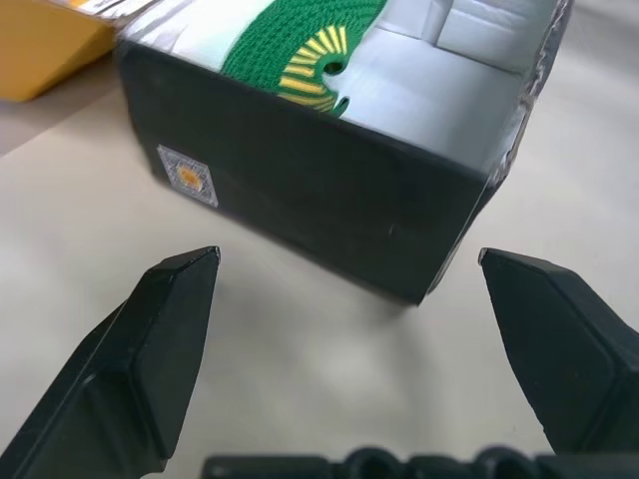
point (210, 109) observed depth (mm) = 117
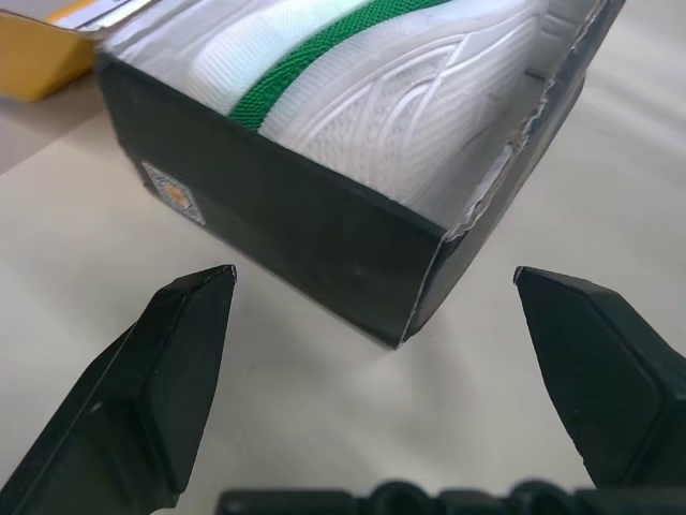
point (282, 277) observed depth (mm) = 155
